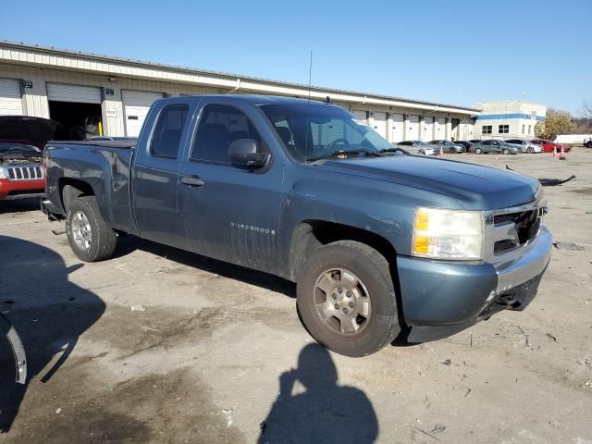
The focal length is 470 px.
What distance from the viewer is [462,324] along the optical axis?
321 centimetres

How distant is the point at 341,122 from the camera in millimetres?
4598

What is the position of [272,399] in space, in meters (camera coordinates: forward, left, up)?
(2.96, 0.15, -1.12)

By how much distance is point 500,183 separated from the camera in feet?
11.2

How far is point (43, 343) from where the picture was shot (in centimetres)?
369

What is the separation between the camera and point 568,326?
13.4 ft

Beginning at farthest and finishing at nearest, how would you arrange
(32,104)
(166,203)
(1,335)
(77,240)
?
(32,104) → (77,240) → (166,203) → (1,335)

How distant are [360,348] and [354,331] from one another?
123 millimetres

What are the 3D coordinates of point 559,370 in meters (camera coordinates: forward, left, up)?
(3.34, -1.87, -1.05)

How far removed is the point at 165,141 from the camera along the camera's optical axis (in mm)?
4746

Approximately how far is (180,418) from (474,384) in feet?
6.31

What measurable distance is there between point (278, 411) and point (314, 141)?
221cm

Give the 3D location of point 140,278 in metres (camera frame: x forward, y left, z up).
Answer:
(5.33, 1.77, -0.64)

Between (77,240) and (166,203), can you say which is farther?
(77,240)

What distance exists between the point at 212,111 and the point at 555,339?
3566 mm

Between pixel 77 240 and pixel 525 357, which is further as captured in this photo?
pixel 77 240

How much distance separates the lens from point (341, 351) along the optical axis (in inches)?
136

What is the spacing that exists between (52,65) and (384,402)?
20.1 meters

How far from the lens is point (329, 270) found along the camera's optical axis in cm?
347

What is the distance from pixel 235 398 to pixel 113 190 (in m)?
3.12

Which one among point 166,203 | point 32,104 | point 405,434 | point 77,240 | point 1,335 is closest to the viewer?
point 405,434

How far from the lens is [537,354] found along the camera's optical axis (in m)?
3.58

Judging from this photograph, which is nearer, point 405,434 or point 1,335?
point 405,434
